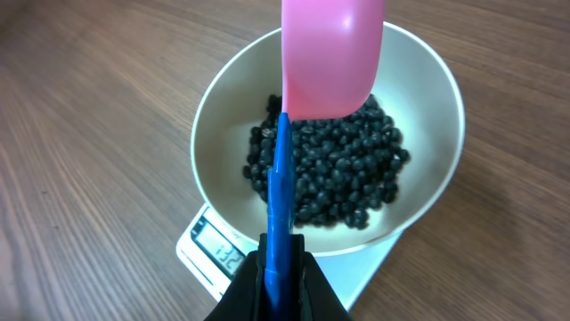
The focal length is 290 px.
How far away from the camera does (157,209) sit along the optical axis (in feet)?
1.02

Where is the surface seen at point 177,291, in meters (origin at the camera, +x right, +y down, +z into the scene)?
(-0.098, 0.123, 0.269)

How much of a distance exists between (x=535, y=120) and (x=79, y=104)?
0.55 meters

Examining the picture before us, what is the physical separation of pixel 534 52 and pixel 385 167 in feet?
0.62

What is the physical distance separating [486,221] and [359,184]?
10.6 cm

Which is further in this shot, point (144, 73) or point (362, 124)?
point (144, 73)

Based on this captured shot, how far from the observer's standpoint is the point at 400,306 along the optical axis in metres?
0.21

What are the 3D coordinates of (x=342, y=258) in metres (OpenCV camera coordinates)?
(0.045, 0.074, 0.216)

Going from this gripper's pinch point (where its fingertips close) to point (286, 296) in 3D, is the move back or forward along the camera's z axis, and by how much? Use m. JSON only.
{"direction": "back", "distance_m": 0.022}

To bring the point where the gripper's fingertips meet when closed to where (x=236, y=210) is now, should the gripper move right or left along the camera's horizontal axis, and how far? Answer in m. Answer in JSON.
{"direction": "left", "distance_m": 0.030}

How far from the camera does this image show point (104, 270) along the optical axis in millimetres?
301

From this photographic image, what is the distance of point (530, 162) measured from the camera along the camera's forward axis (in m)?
0.23

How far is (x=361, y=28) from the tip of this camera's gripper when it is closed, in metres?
0.09

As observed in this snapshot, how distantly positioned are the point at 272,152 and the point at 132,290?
202 millimetres

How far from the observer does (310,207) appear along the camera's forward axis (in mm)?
205

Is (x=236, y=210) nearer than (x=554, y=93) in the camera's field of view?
Yes

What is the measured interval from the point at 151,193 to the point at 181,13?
0.28 m

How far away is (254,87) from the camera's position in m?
0.24

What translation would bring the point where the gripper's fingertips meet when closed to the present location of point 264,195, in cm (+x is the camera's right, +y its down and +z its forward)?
(-1.4, -0.7, 13.2)

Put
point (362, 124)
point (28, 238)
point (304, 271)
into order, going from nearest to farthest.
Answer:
point (304, 271)
point (362, 124)
point (28, 238)

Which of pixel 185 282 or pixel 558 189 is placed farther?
pixel 185 282

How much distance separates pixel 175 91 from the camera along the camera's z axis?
0.38 metres

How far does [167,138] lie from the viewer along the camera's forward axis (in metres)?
0.35

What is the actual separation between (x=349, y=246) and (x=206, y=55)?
32.7 cm

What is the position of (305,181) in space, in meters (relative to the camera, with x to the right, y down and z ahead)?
(0.017, 0.016, 0.210)

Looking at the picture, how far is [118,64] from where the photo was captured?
0.43 meters

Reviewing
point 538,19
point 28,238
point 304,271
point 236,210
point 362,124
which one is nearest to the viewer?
point 304,271
